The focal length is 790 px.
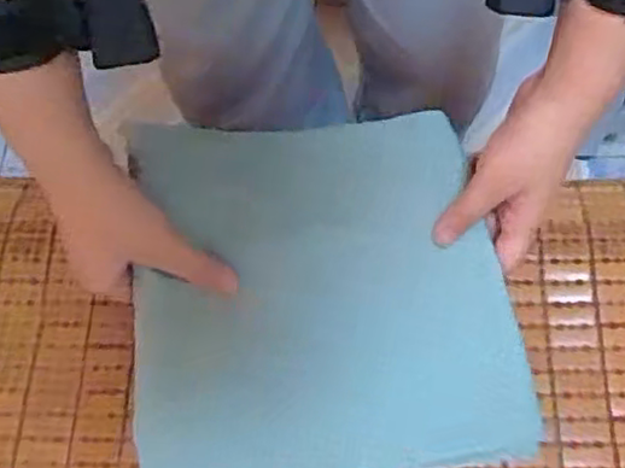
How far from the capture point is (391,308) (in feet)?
1.59

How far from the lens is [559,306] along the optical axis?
50.1 centimetres

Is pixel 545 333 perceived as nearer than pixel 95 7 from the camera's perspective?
No

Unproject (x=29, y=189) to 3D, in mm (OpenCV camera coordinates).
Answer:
(-199, -32, 560)

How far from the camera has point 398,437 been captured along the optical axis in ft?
1.53

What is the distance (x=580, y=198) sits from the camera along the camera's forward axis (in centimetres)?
52.4

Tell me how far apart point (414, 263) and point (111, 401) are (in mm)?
203

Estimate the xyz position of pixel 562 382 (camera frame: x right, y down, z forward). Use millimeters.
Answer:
(153, 90, 485)

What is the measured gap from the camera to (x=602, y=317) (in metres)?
0.49

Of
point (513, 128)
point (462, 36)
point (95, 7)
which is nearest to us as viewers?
point (95, 7)

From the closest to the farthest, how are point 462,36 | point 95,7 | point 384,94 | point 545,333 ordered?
point 95,7, point 545,333, point 462,36, point 384,94

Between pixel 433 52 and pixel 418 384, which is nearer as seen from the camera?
pixel 418 384

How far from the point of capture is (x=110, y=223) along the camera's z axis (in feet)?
1.48

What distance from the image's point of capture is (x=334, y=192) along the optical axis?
503 millimetres

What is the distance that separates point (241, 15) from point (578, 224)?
0.28m

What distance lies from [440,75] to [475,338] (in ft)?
0.78

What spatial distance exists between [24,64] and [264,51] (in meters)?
0.25

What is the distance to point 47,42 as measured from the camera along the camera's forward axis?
388mm

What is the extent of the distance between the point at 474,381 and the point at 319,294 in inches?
4.14

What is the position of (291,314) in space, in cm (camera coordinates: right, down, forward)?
(-1.2, 4.8, 48.3)

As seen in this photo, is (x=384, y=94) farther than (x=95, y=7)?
Yes

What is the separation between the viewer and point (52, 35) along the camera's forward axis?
1.277ft

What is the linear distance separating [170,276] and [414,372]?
154 mm
